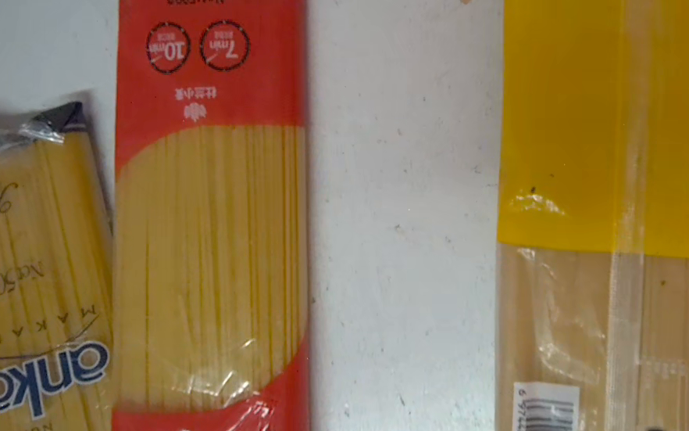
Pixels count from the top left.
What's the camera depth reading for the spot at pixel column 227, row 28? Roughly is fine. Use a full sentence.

The estimated depth of the spot at pixel column 227, row 28 from the camera is 24cm.

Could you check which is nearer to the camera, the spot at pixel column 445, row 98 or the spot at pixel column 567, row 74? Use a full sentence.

Comparing how far the spot at pixel column 445, row 98 and the spot at pixel column 567, row 74 are from the camera, the nearer is the spot at pixel column 567, row 74.

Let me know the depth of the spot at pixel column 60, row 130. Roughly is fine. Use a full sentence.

The spot at pixel column 60, row 130 appears at a camera distance of 28cm.

